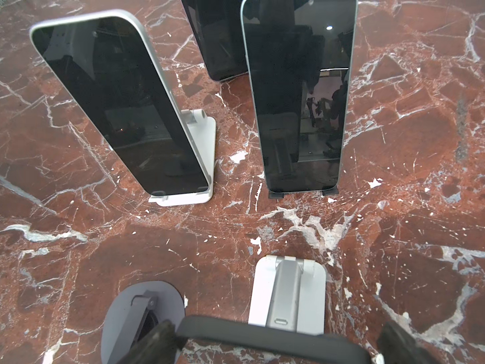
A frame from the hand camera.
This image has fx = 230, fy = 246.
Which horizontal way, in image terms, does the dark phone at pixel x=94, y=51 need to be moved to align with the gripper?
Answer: right
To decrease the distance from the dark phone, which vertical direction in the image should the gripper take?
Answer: up
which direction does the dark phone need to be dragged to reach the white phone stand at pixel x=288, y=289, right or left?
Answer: right
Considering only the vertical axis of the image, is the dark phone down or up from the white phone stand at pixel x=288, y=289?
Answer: up
